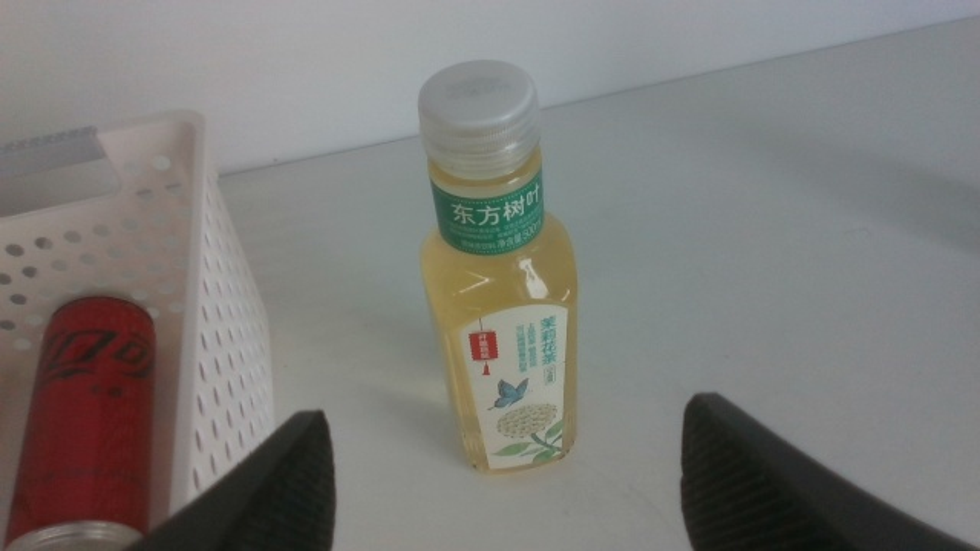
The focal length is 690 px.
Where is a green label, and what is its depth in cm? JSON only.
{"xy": [487, 227], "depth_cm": 23.1}
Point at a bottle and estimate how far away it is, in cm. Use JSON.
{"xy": [498, 257], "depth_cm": 24.2}
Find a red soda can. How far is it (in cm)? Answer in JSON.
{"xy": [80, 507], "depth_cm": 26.6}
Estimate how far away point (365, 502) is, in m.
0.336
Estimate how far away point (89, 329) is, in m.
0.354
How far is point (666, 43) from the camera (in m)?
0.558
